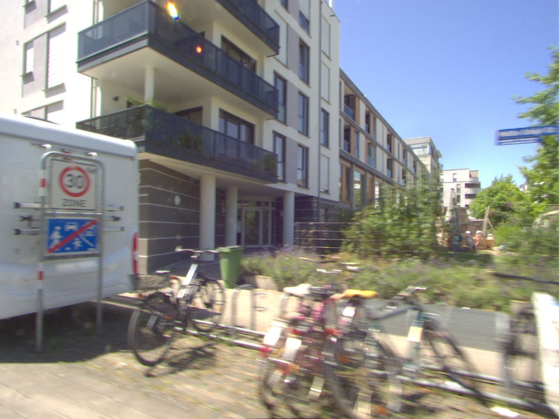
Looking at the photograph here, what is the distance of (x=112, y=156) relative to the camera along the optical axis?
532 centimetres

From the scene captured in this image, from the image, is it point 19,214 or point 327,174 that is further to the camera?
point 327,174

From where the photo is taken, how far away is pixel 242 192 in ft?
62.1

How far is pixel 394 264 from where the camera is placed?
7266 mm

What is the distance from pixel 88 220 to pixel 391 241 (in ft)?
20.7

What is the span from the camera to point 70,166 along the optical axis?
4278 millimetres

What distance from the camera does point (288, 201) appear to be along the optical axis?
58.7 ft

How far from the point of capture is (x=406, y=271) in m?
6.79

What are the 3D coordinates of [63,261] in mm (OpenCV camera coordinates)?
(-2844, 655, 4534)

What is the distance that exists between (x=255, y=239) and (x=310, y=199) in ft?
15.1

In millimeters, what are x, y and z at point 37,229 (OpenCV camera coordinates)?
(-2966, 239, 4246)

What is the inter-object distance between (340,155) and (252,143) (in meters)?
12.0

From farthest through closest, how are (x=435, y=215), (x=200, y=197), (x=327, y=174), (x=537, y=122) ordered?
(x=327, y=174)
(x=200, y=197)
(x=537, y=122)
(x=435, y=215)

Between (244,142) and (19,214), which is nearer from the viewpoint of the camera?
(19,214)

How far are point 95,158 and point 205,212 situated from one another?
8.12m

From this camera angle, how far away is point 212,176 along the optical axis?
13110 millimetres

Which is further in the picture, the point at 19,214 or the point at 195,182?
the point at 195,182

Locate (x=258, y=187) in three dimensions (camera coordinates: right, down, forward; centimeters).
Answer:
(-100, -101, 1656)

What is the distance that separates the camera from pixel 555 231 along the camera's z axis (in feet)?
22.3

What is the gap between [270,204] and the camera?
20.9 metres

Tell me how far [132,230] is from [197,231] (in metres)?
8.75

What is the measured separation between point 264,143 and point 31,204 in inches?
474

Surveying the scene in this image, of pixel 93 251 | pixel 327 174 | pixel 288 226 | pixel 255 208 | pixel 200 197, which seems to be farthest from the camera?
pixel 327 174
